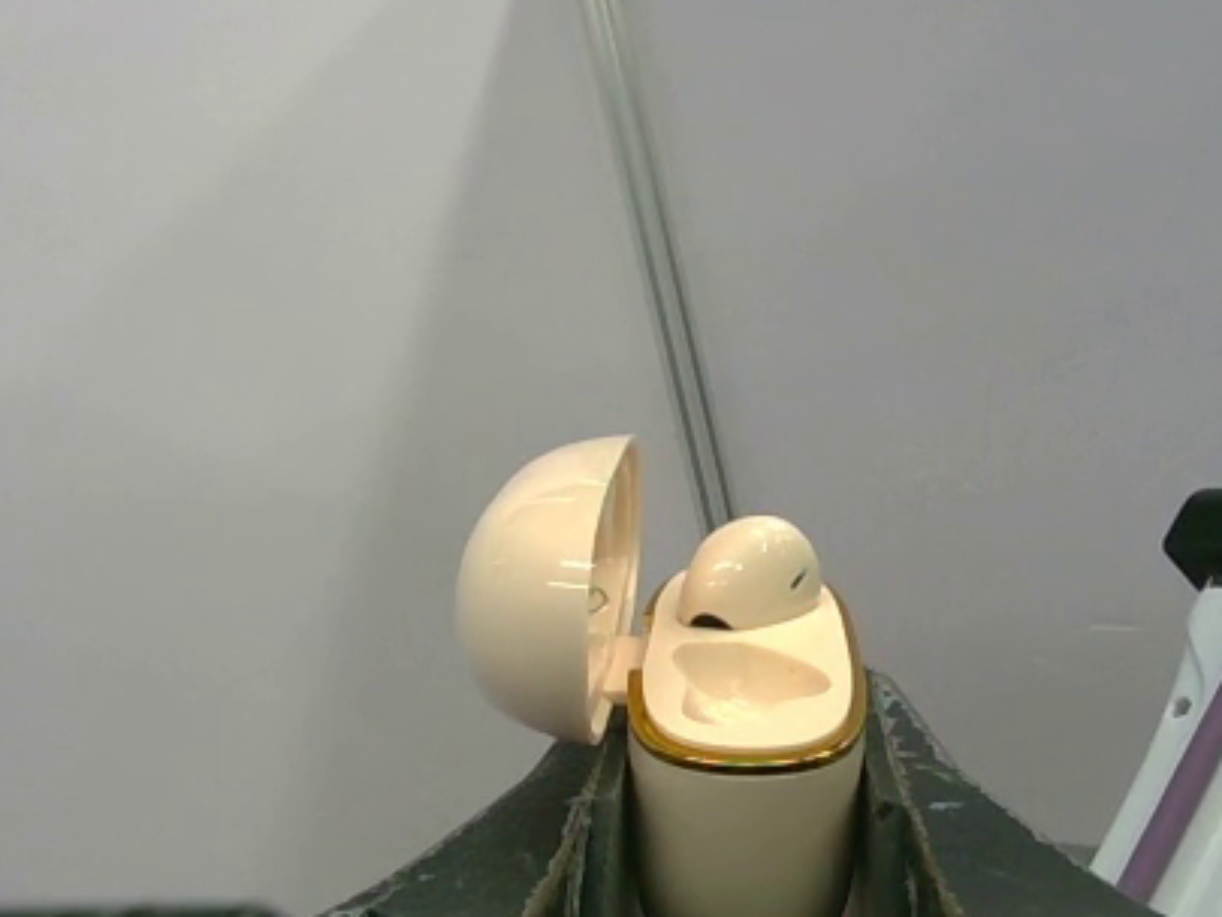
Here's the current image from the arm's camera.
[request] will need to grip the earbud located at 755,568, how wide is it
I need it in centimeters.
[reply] 1.6 cm
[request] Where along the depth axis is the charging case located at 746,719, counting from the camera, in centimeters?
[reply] 12.7 cm
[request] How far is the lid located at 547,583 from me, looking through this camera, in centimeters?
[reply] 13.2 cm
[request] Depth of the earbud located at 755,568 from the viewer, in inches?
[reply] 5.6 in
